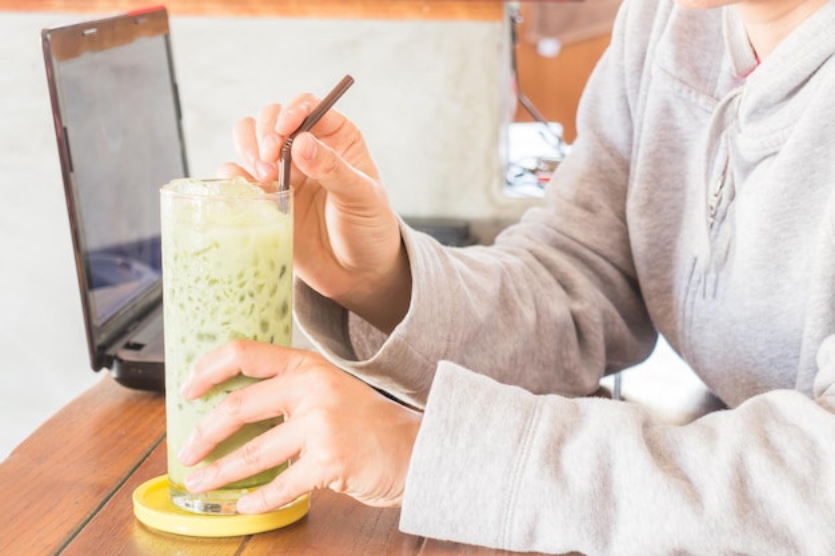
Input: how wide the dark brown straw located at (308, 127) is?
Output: The dark brown straw located at (308, 127) is approximately 0.006 m in width.
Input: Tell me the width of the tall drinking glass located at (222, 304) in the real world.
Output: The span of the tall drinking glass located at (222, 304) from edge to edge is 0.060 m.
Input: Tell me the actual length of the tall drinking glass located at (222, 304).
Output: At full length, the tall drinking glass located at (222, 304) measures close to 0.157 m.
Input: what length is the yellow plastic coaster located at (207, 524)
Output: The actual length of the yellow plastic coaster located at (207, 524) is close to 0.080 m.
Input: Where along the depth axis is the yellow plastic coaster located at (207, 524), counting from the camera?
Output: From the look of it, the yellow plastic coaster located at (207, 524) is 0.844 m from the camera.
